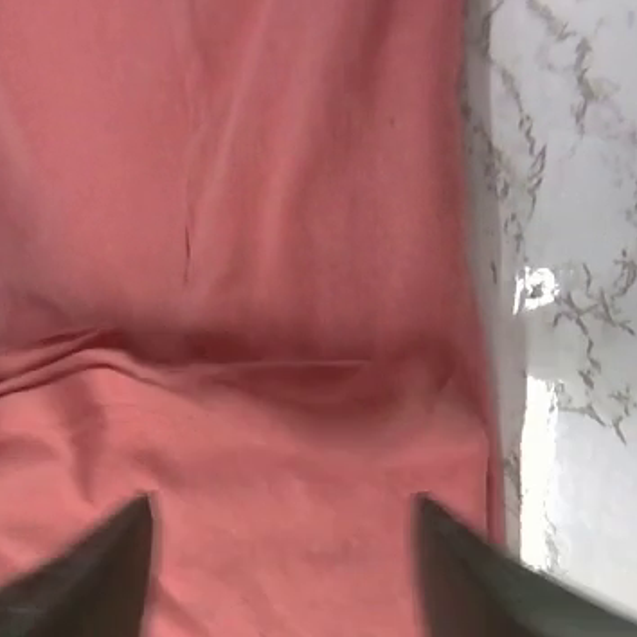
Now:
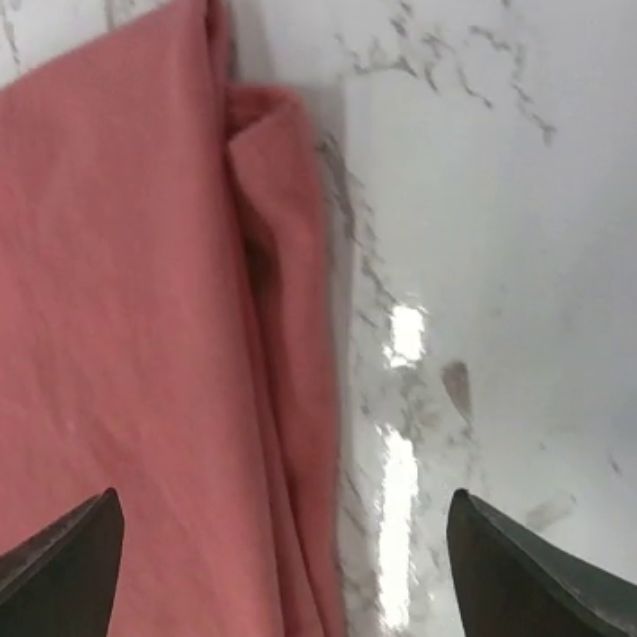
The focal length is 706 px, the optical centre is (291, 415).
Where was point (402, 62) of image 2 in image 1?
[590, 409]
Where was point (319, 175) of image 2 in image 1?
[502, 486]
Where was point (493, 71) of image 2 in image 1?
out of view
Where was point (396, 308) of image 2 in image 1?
hidden
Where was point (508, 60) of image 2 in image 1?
out of view
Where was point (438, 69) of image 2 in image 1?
[628, 424]
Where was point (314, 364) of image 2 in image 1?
out of view
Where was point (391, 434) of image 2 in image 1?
out of view
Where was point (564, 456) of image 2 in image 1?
out of view
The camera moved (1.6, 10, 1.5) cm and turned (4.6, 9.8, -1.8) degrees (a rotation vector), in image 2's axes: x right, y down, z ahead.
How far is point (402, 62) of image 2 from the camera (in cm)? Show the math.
Match in image 1: (590, 409)
Lens distortion: small
With the camera's turn undone = (590, 409) rotated by (-4.6, -9.8, 1.8) degrees = (456, 472)
Disparity in y = 472 − 62 = 410 px
Pixels from centre = 472 − 415 = 57 px
Depth = (focal length × move down − pixels from centre × move ahead) ÷ disparity = (706 × 10 − 57 × 1.5) ÷ 410 = (7060 − 85.5) ÷ 410 = 6974.5 ÷ 410 = 17.0 cm
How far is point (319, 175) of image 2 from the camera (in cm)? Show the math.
Match in image 1: (502, 486)
Lens distortion: small
With the camera's turn undone = (502, 486) rotated by (-4.6, -9.8, 1.8) degrees = (374, 545)
Disparity in y = 545 − 175 = 370 px
Pixels from centre = 545 − 415 = 130 px
Depth = (focal length × move down − pixels from centre × move ahead) ÷ disparity = (706 × 10 − 130 × 1.5) ÷ 370 = (7060 − 195) ÷ 370 = 6865 ÷ 370 = 18.6 cm
